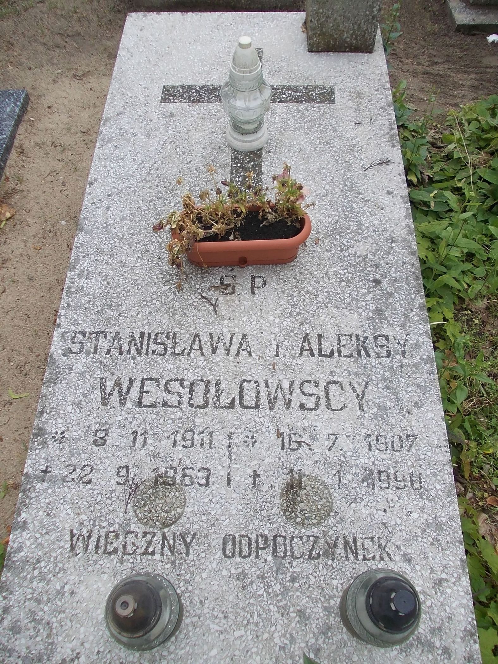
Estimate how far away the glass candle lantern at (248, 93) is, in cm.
135.8
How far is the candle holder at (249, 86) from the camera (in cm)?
135.8
